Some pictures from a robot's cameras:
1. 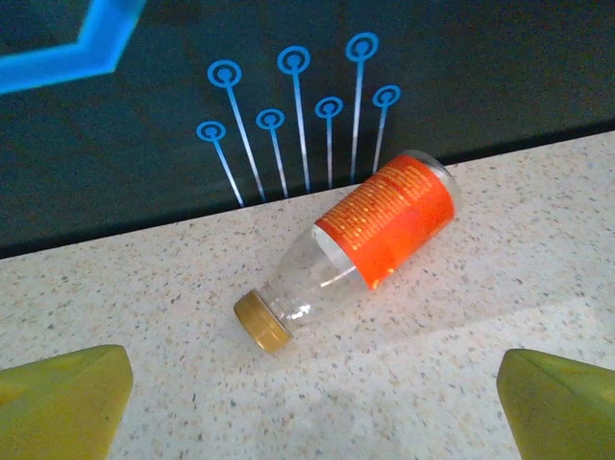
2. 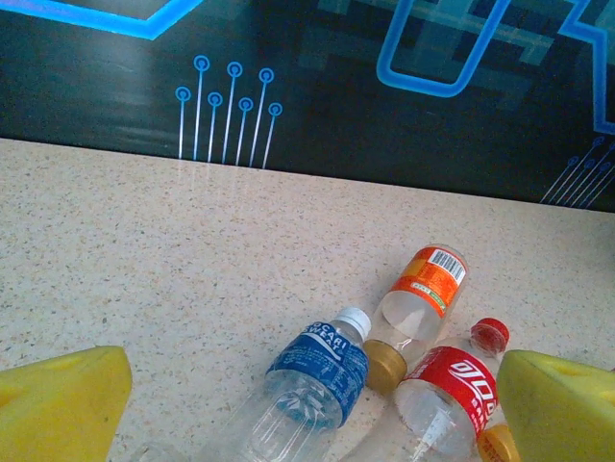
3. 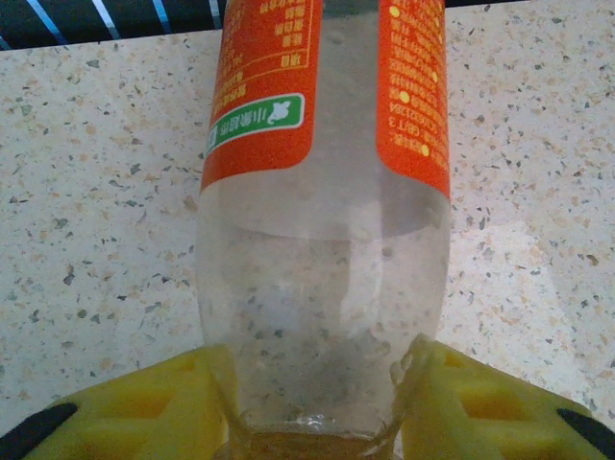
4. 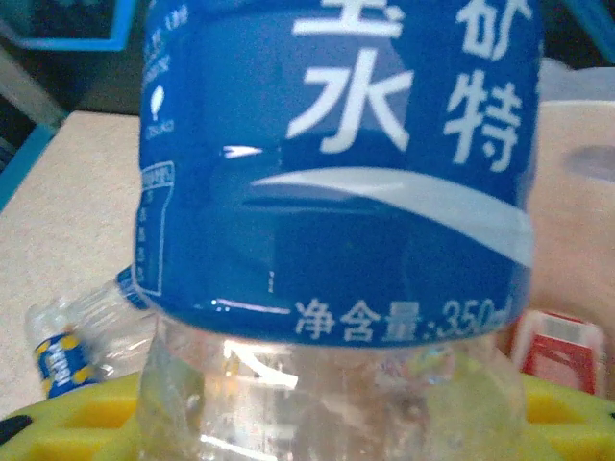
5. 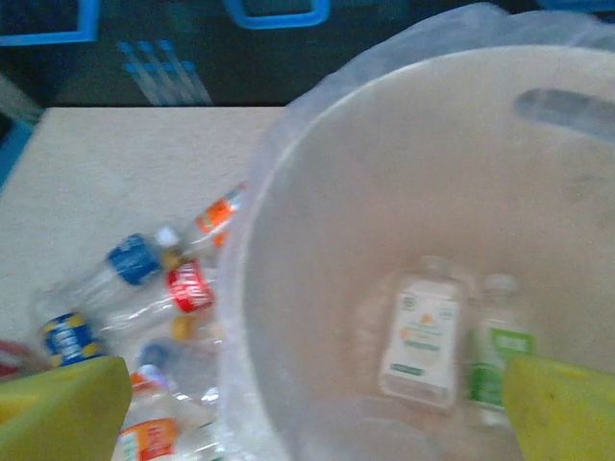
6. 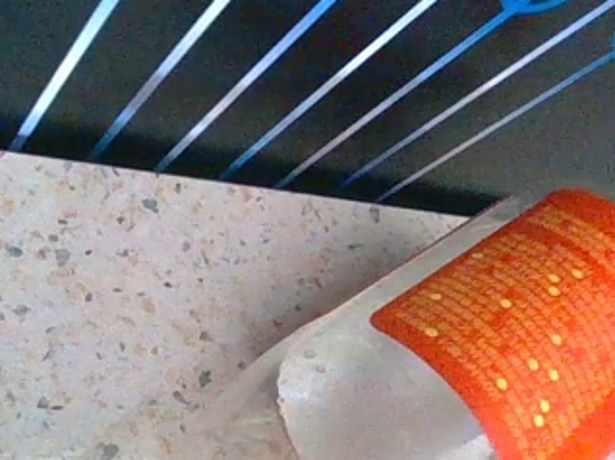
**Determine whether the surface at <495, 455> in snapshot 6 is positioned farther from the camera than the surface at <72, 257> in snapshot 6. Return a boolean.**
False

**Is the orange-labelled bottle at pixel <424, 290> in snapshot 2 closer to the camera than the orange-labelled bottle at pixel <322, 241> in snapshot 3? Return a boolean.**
False

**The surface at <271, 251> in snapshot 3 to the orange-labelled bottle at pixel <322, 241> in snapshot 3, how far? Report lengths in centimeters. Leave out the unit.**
1.0

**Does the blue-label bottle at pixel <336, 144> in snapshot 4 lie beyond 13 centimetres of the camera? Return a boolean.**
False

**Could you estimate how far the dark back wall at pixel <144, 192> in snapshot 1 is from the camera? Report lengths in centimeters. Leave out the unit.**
26.5

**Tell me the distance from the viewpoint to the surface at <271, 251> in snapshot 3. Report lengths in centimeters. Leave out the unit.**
7.2

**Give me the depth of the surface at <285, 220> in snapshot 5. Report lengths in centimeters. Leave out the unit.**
23.9

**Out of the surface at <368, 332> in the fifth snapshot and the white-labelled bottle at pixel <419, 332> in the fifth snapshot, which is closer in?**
white-labelled bottle at pixel <419, 332> in the fifth snapshot

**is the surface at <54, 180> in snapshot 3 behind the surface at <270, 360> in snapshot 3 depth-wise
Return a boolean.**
True

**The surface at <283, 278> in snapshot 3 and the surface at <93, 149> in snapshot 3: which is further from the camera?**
surface at <93, 149> in snapshot 3

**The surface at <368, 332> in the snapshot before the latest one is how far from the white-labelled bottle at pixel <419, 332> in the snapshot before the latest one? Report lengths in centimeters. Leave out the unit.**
7.4

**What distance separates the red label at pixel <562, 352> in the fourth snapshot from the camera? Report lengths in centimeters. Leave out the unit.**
28.9

